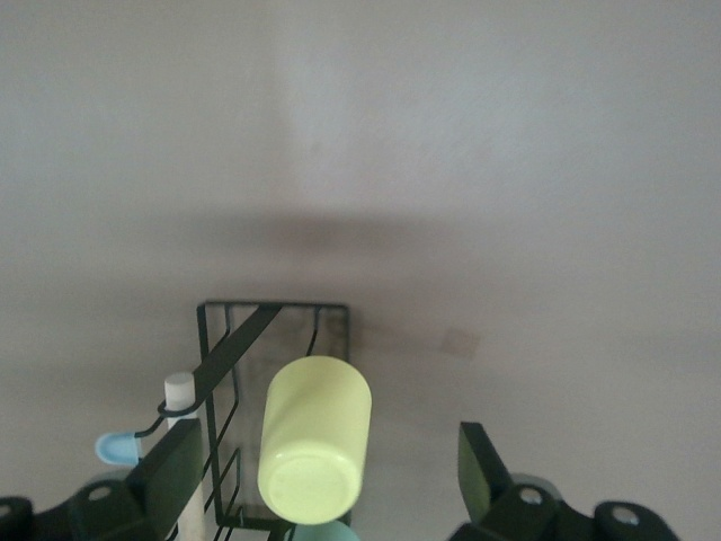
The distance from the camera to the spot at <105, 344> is forty centimetres.
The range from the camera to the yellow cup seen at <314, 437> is twenty-three centimetres.
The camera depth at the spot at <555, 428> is thirty-eight centimetres.
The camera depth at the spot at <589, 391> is thirty-seven centimetres.
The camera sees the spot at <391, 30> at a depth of thirty-two centimetres.
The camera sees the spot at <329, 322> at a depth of thirty-eight centimetres.
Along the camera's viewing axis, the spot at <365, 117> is thirty-four centimetres out.
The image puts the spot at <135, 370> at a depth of forty centimetres.
